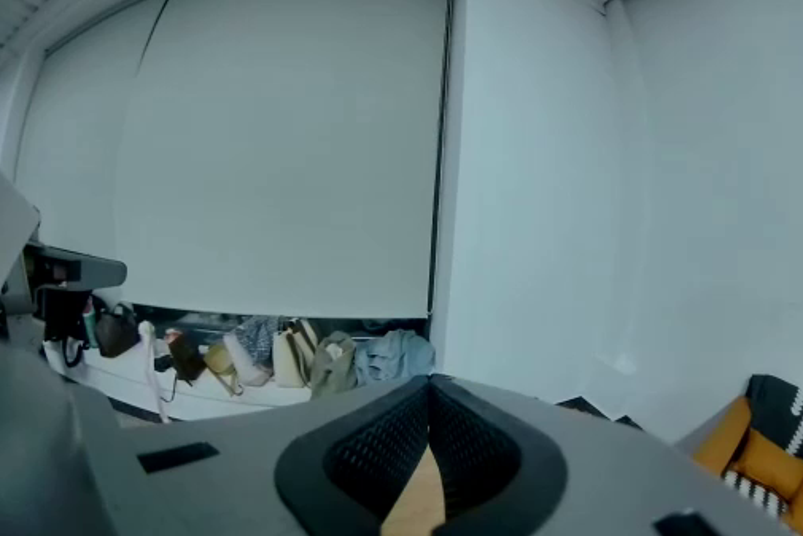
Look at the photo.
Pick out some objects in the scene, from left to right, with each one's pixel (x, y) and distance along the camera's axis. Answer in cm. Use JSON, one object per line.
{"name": "blue cloth", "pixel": [255, 334], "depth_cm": 80.6}
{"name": "cream handbag", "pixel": [294, 347], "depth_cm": 85.9}
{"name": "grey-green bag", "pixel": [333, 366], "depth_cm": 82.8}
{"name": "blue cloth", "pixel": [398, 355], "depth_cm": 104.7}

